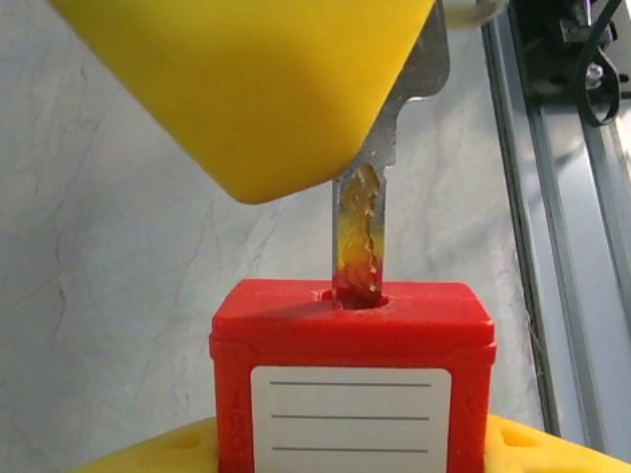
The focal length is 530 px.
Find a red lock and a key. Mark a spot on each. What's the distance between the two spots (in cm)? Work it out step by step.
Red lock: pixel (351, 412), depth ~ 6.9 cm
Key: pixel (361, 188), depth ~ 7.1 cm
Gap across the image ~ 3.0 cm
Depth gap = 7.1 - 6.9 = 0.2 cm
Straight-line distance = sqrt(gap across the image**2 + depth gap**2) = sqrt(3.0**2 + 0.2**2) = 3.0 cm
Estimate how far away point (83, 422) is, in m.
0.246
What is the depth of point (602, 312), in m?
0.259
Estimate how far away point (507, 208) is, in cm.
28.1
